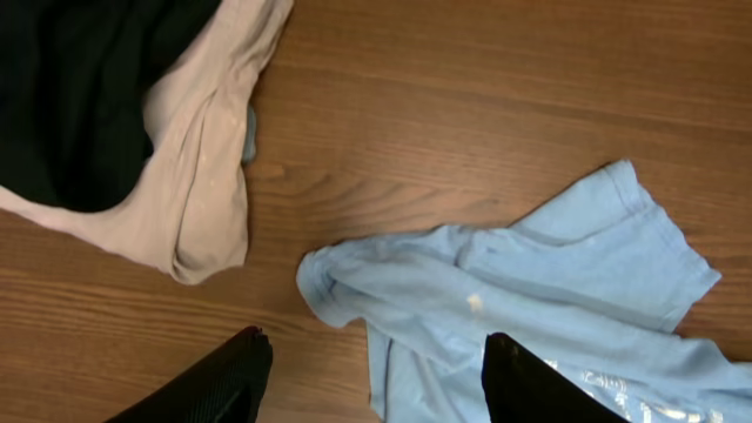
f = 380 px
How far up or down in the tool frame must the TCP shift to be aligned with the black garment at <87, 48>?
up by 61 millimetres

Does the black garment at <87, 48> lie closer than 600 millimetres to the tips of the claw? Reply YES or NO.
YES

